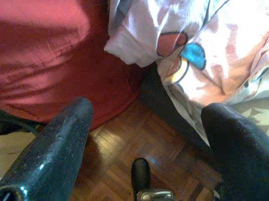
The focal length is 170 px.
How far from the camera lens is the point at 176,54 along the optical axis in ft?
1.010

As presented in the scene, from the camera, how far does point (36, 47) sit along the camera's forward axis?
216 mm

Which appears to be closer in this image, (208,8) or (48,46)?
(48,46)

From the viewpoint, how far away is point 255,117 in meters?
0.302

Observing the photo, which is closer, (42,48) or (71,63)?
(42,48)

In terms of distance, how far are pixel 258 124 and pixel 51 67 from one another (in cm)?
37.7

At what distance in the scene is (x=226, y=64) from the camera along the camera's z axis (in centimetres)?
27.6

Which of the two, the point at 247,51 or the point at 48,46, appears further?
the point at 247,51

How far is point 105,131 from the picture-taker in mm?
666

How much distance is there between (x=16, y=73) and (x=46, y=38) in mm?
68

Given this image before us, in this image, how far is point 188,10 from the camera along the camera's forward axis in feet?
0.835

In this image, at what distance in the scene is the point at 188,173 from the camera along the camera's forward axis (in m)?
0.645

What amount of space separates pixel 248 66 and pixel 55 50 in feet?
0.997

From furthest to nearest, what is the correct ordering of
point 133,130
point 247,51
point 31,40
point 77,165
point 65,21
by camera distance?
1. point 133,130
2. point 247,51
3. point 65,21
4. point 31,40
5. point 77,165

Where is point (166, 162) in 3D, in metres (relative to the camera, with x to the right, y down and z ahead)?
(0.125, 0.240, 0.651)

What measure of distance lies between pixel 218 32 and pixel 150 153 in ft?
1.655

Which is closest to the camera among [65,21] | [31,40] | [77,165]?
[77,165]

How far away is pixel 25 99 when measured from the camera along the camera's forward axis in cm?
30.1

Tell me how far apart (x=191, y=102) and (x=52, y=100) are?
0.906ft

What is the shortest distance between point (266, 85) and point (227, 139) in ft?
0.763

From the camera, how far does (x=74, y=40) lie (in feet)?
0.861

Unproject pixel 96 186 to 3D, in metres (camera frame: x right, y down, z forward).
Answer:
(-0.139, 0.316, 0.615)

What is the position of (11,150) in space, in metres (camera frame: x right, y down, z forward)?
(-0.336, 0.136, 0.459)
